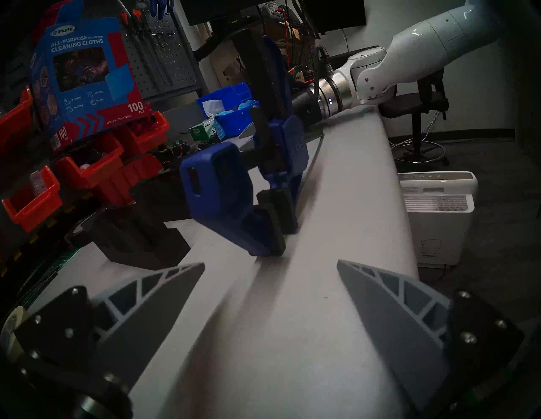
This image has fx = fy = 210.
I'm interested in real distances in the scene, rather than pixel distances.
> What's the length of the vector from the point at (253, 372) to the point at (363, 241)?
10 cm
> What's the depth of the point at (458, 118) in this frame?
174 cm
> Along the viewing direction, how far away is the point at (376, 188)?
18 cm
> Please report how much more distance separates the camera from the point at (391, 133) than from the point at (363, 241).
200 cm
